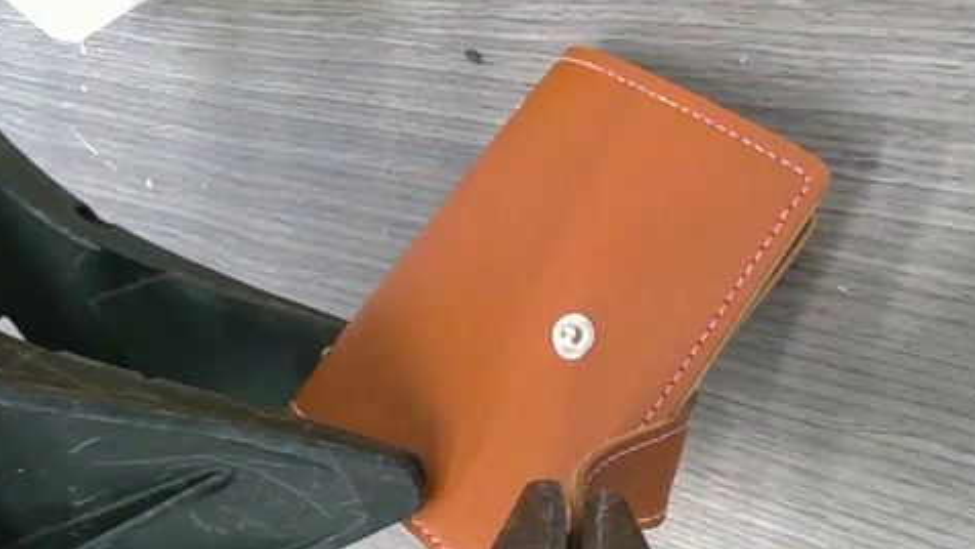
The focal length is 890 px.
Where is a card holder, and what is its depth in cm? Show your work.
Location: (584, 302)
Opposite edges: (416, 534), (743, 119)
Size in pixels = √((743 - 416)² + (534 - 119)²) = 528 px
Actual size ≈ 10.3 cm
Depth = focal length · actual size / size in pixels = 890 · 10.3 / 528 = 17.4 cm
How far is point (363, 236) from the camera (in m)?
0.270
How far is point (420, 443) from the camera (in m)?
0.182
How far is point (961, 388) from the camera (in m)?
0.178
